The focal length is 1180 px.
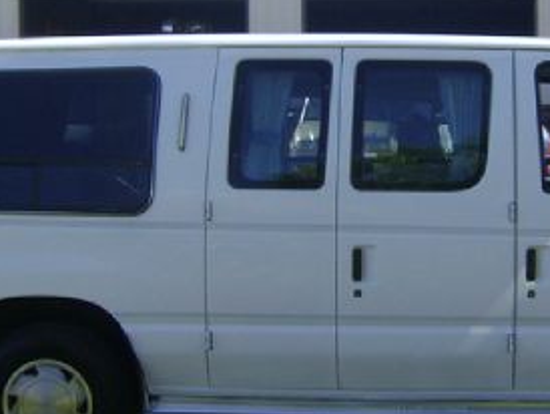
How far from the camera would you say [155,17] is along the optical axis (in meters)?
34.3

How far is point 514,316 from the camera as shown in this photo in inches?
212

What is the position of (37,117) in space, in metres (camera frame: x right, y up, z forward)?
(-1.14, 0.43, 5.85)

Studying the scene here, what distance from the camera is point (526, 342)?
5.39 meters

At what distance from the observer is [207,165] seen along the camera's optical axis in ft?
18.3

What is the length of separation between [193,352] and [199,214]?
66 centimetres

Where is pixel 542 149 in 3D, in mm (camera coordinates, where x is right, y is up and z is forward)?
(1259, 270, 5483)

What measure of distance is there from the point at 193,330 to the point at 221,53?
1324mm

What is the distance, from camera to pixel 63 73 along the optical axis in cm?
583

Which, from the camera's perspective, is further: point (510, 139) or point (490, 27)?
point (490, 27)

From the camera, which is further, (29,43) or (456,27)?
(456,27)

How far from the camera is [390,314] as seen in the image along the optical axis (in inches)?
214

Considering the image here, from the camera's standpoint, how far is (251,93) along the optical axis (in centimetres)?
564

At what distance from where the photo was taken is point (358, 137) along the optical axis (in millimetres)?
5520

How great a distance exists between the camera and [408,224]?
5.41 m

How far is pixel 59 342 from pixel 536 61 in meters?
2.63

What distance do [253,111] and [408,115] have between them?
0.73 metres

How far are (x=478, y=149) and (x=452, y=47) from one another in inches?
20.6

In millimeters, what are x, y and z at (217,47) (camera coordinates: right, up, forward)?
(-272, 767, 5733)

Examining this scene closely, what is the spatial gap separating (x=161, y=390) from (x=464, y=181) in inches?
69.2

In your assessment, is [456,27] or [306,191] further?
[456,27]
